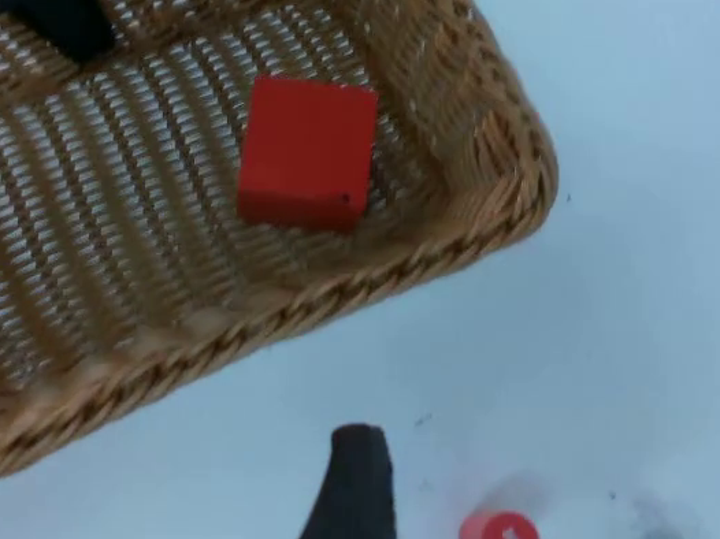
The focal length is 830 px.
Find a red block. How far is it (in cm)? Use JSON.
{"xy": [305, 160], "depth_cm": 34.6}
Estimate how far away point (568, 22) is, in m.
0.58
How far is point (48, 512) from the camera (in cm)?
46.6
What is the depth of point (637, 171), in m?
0.54
